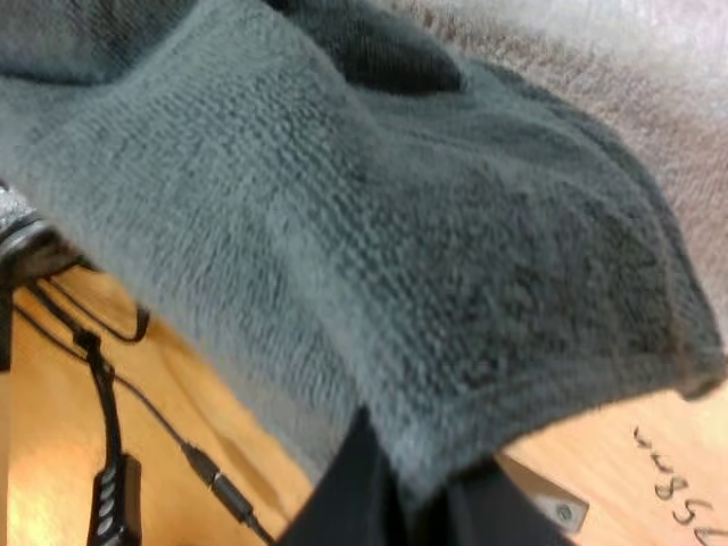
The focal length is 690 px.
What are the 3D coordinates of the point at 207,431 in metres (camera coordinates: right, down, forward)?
(-0.125, 0.112, 0.528)

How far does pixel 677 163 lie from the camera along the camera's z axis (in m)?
0.321

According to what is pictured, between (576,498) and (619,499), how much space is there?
2.4 cm

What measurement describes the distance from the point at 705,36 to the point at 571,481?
22.9 centimetres

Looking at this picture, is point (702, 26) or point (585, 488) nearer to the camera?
point (702, 26)

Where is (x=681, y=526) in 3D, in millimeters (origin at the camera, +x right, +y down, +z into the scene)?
(153, 120, 344)

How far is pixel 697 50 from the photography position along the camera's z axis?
1.010 ft

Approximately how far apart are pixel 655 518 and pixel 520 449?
0.248 ft

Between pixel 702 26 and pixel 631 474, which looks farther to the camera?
pixel 631 474

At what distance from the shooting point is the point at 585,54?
0.337 metres

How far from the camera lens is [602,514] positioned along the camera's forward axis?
14.52 inches

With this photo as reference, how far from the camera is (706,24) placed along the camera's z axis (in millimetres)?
304

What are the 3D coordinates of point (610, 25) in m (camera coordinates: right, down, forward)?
(0.112, -0.121, 0.328)

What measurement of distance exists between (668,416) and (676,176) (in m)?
0.115

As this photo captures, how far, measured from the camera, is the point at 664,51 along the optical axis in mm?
316

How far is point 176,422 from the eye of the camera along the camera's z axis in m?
0.541

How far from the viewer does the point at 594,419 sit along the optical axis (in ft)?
1.188

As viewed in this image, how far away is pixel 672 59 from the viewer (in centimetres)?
31.5

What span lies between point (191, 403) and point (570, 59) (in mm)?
365

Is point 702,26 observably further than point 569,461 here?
No

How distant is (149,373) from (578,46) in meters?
0.397
